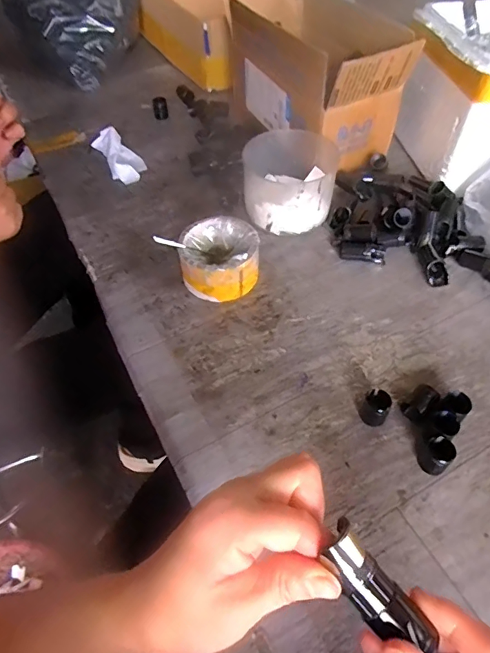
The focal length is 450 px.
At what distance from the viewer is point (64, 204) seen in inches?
24.25

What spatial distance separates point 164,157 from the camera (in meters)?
0.666

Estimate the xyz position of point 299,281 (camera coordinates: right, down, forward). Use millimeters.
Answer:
(62, -52, 505)

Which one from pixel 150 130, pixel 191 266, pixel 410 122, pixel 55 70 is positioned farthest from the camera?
pixel 55 70

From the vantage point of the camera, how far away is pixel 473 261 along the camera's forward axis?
0.501 meters

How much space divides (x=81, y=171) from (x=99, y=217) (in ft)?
0.337

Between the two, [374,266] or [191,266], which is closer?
[191,266]

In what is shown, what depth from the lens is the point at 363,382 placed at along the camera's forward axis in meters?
0.420

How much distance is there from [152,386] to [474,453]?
29.1 cm

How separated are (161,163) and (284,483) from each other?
0.557 m

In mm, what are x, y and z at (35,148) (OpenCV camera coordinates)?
(-319, -271, 683)

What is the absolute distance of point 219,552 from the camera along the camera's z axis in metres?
0.207

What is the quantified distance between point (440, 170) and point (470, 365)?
0.279 metres

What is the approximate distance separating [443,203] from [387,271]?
4.39 inches

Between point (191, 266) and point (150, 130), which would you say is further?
point (150, 130)

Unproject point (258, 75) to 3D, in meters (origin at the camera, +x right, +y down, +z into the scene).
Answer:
(0.019, -0.352, 0.623)

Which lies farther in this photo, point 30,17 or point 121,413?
point 121,413

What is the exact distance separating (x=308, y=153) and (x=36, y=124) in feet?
1.528

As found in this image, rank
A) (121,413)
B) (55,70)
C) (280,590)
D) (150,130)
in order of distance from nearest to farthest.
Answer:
(280,590)
(150,130)
(55,70)
(121,413)

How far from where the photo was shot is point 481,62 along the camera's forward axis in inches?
18.72

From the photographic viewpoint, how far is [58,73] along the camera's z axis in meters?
0.831

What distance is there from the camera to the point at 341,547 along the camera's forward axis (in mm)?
203

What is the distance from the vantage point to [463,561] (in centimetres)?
32.6
